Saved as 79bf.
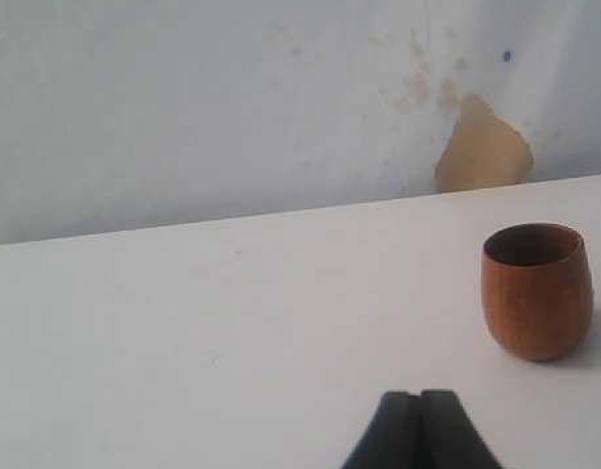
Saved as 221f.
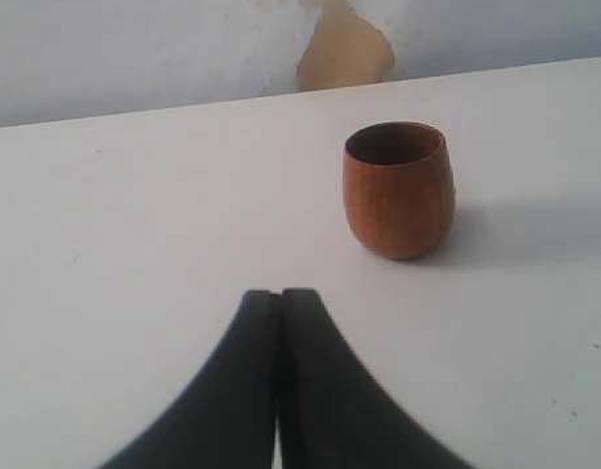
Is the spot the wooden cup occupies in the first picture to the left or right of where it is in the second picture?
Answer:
right
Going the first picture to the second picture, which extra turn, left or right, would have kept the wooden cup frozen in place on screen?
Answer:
left
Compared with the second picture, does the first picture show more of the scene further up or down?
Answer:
up
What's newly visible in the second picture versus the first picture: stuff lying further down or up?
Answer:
down
